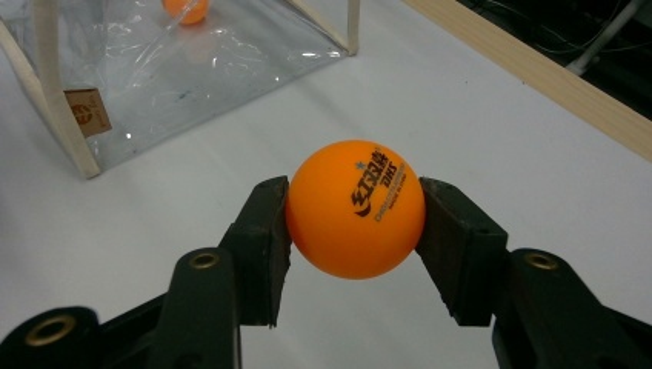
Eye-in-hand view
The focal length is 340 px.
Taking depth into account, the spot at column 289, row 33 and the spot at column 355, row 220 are 0.301 m apart.
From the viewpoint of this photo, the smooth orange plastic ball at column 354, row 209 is 0.078 m away.
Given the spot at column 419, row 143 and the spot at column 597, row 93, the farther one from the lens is the spot at column 597, row 93.
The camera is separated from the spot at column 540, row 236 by 0.235 m.
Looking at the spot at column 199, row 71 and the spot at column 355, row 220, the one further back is the spot at column 199, row 71.
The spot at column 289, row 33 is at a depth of 0.331 m.
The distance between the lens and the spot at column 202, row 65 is 0.294 m.
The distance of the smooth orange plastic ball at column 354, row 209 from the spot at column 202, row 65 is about 0.269 m.
